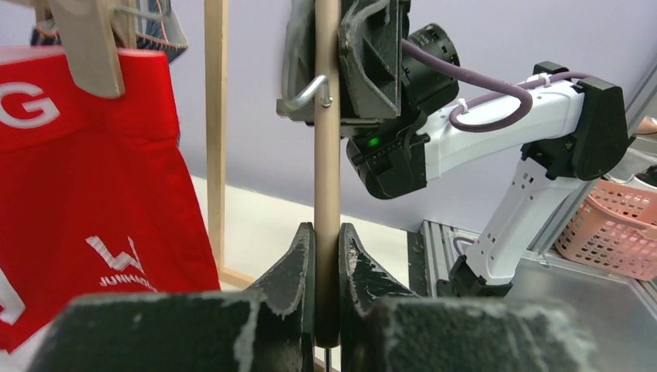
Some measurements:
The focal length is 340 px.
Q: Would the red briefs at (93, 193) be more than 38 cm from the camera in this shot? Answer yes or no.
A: No.
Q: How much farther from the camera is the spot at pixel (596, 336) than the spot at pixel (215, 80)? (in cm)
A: 23.9 cm.
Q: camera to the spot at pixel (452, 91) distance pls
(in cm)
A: 30.9 cm.
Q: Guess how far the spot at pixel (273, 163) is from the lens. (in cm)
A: 86.2 cm.
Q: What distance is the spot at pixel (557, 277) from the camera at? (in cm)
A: 78.6 cm.
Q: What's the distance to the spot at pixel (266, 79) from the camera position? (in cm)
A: 75.7 cm.
